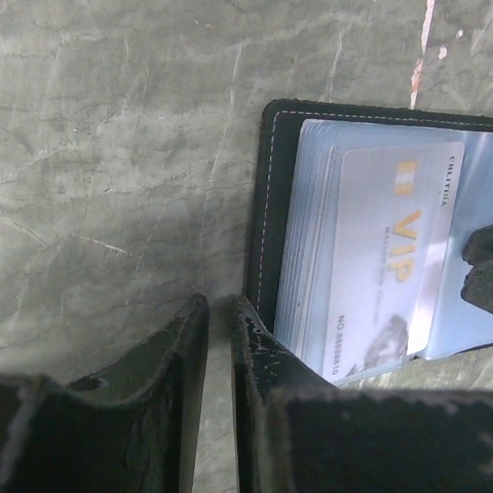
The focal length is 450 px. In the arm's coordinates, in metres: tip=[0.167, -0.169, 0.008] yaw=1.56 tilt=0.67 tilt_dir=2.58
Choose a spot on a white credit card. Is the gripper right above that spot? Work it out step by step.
White credit card: pixel (399, 180)
Spot straight below the gripper: (213, 295)
Offset right in the image ≈ 0.059 m
Offset up in the image ≈ 0.040 m
Image right, in the arm's axes = (cos(yaw), sin(yaw)) = (cos(1.56), sin(1.56)) = (0.011, 1.000)
Image up, in the arm's axes = (-sin(yaw), cos(yaw)) = (-1.000, 0.011)
Move = offset right * image right + offset up * image up = 0.059 * (0.011, 1.000) + 0.040 * (-1.000, 0.011) = (-0.039, 0.059) m
New position = tip + move = (0.167, -0.169) + (-0.039, 0.059) = (0.128, -0.110) m
Length of the move = sqrt((-0.039)^2 + 0.059^2) = 0.071 m
Lined up (within 0.02 m)? 0.071 >= 0.02, so no
